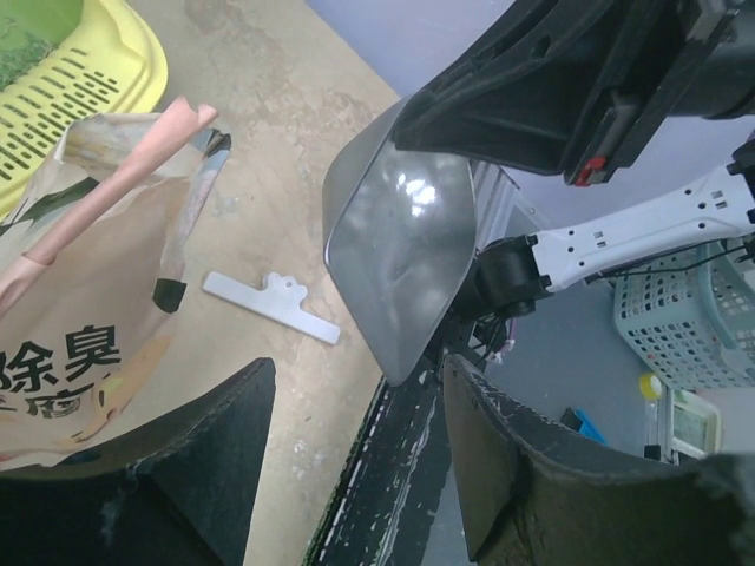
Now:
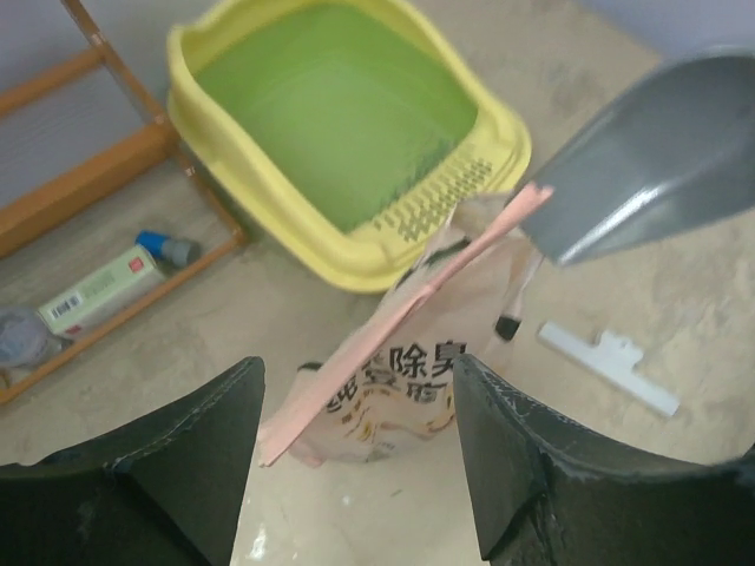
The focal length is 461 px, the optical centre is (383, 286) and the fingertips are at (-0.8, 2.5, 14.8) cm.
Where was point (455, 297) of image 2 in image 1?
[85, 267]
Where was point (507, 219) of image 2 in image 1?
[153, 150]
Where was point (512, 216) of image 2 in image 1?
[159, 145]
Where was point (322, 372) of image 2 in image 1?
out of view
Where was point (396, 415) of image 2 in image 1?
[19, 440]
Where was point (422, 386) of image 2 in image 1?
[54, 397]
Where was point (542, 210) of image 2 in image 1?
[198, 139]
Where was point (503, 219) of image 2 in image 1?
[145, 151]
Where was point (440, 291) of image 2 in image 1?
[55, 265]
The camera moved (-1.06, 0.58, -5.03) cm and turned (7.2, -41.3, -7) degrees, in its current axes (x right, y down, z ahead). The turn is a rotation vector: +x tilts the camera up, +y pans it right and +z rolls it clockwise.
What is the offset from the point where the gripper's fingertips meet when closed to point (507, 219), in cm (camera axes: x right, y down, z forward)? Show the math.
Match in image 1: (153, 150)
Lens distortion: small, but the shift is too small to rely on once the turn is undone
Depth: about 19.6 cm
Right of the camera = (x - centre x) * depth / focal length = (507 - 383) * 19.6 / 461 = 5.3 cm
Down from the camera = (y - centre y) * depth / focal length = (219 - 286) * 19.6 / 461 = -2.8 cm
Offset = (right, down, depth) - fingertips = (5.3, -2.8, 19.6) - (-0.8, 2.5, 14.8) = (6.1, -5.3, 4.8) cm
Would the fingertips close on that exact spot? no
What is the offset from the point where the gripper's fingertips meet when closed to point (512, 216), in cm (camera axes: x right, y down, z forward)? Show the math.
Match in image 1: (159, 145)
Lens distortion: small, but the shift is too small to rely on once the turn is undone
Depth: about 19.6 cm
Right of the camera = (x - centre x) * depth / focal length = (512 - 383) * 19.6 / 461 = 5.5 cm
Down from the camera = (y - centre y) * depth / focal length = (216 - 286) * 19.6 / 461 = -3.0 cm
Offset = (right, down, depth) - fingertips = (5.5, -3.0, 19.6) - (-0.8, 2.5, 14.8) = (6.3, -5.5, 4.8) cm
Would the fingertips close on that exact spot? no
